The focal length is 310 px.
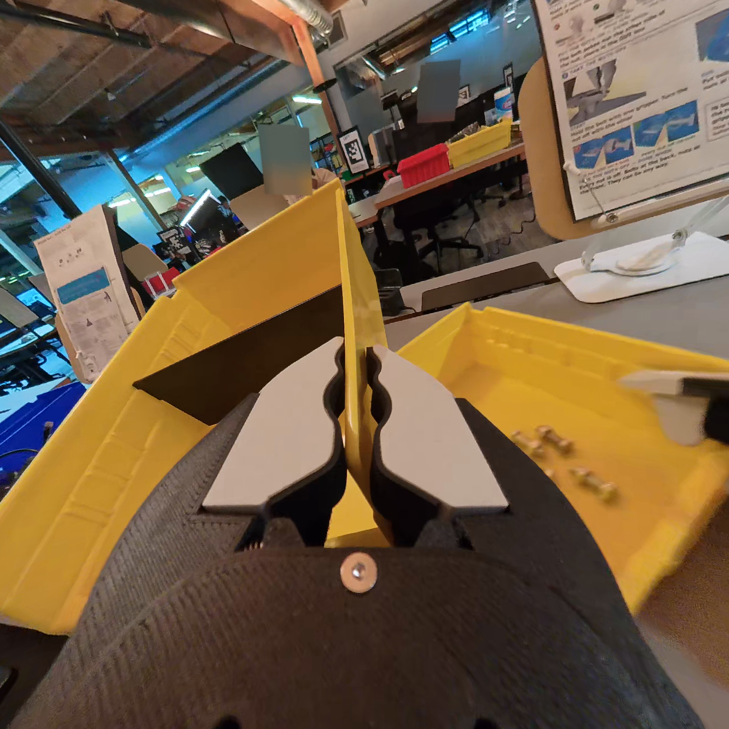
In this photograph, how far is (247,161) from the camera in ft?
5.376

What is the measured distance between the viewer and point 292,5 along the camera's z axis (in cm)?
381.6

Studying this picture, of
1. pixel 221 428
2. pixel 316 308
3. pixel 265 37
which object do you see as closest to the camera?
pixel 221 428

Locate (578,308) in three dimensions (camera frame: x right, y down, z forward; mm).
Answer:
(353, -93, 504)

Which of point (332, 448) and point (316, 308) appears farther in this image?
point (316, 308)

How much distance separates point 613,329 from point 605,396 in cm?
18.0

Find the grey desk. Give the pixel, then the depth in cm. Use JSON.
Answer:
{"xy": [650, 311], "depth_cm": 44.0}

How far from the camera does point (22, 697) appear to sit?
403 mm

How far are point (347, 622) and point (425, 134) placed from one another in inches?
118.20

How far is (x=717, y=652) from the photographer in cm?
19.9

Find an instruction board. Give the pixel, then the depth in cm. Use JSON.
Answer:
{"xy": [631, 98], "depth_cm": 37.6}

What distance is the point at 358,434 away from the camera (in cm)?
10.2

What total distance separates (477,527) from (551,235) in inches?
19.77

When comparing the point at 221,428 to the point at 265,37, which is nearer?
the point at 221,428

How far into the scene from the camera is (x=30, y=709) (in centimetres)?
4.1

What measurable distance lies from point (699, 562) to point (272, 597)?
347mm

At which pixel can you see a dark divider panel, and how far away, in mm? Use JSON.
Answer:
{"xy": [244, 366], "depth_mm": 231}

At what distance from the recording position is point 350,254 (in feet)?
0.599

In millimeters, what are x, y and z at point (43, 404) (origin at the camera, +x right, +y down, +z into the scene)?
(-1029, 129, 979)

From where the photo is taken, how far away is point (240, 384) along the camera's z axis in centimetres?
24.4
